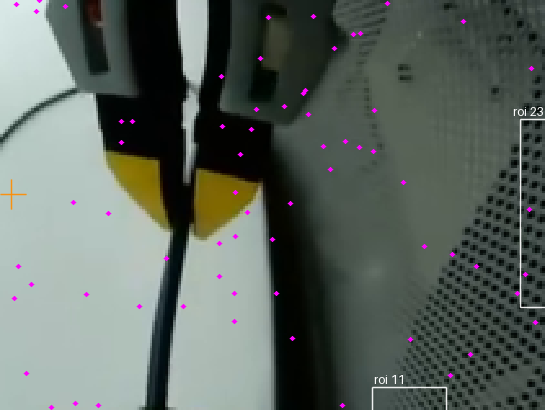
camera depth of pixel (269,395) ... 18.2 centimetres
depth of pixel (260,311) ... 20.6 centimetres
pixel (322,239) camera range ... 22.9 centimetres
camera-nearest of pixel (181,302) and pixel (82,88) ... pixel (82,88)
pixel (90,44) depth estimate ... 10.0 centimetres
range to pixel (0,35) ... 45.7 centimetres
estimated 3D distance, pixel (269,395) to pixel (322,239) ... 9.0 centimetres
